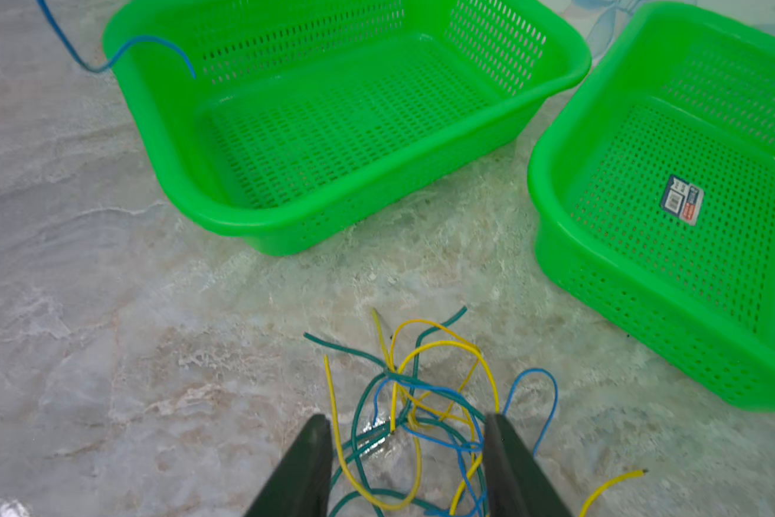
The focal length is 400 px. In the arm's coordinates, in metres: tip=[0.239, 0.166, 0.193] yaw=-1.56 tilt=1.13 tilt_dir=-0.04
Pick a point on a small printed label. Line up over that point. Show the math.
Small printed label: at (684, 196)
Going straight down, the gripper lands at: (377, 499)
Offset right in the picture ≈ 0.307 m
Offset up in the picture ≈ 0.252 m
Picture right, in the arm's axes = (cos(yaw), sin(yaw)) = (cos(-1.56), sin(-1.56)) = (0.011, -1.000)
Picture up, in the arm's axes = (-sin(yaw), cos(yaw)) = (1.000, 0.011)
Move = offset right · picture right + offset up · picture up = 0.307 · (0.011, -1.000) + 0.252 · (1.000, 0.011) = (0.255, -0.304) m
Goal = tip + move = (0.239, 0.166) + (0.255, -0.304) = (0.494, -0.138) m
Length of the move = √(0.255² + (-0.304)²) = 0.397 m
Already lined up (within 0.02 m)? 0.397 ≥ 0.02, so no
